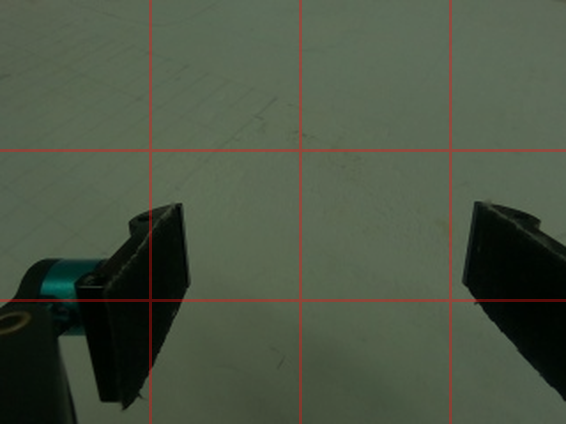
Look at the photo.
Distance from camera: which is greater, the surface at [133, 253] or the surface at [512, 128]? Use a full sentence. Depth comparison of the surface at [133, 253] and the surface at [512, 128]: the farther is the surface at [512, 128].
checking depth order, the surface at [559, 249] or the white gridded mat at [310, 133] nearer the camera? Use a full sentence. Between the surface at [559, 249] and the white gridded mat at [310, 133], the lens is nearest to the surface at [559, 249].
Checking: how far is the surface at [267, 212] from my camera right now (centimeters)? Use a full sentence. The camera is separated from the surface at [267, 212] by 18.8 cm.
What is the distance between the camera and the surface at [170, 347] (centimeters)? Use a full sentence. The range from the camera to the surface at [170, 347] is 14.6 cm.
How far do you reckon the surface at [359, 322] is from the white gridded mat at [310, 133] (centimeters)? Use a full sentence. The actual distance between the surface at [359, 322] and the white gridded mat at [310, 133] is close to 11.9 cm.
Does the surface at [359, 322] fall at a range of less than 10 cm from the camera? No.
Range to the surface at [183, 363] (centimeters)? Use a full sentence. In this image, the depth of the surface at [183, 363] is roughly 14.2 cm.
